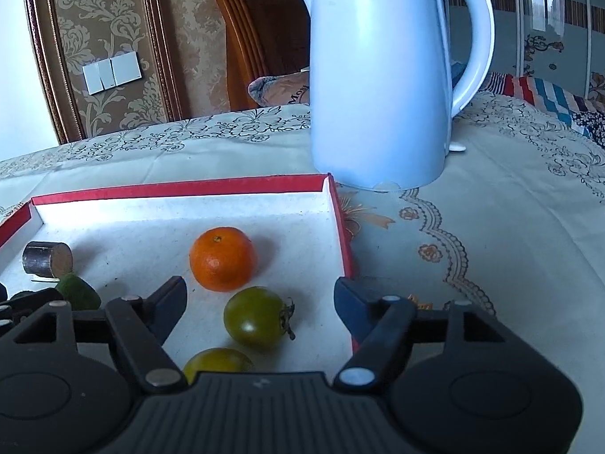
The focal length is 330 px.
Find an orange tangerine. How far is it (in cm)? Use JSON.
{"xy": [223, 258], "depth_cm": 19.4}
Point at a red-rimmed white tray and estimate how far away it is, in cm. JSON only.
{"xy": [181, 189], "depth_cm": 28.1}
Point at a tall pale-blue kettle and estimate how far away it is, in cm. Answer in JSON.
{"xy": [384, 67], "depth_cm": 25.3}
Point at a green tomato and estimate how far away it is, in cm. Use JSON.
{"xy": [256, 316], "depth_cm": 15.5}
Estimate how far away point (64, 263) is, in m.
0.232
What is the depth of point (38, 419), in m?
0.037
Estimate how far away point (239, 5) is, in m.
1.028
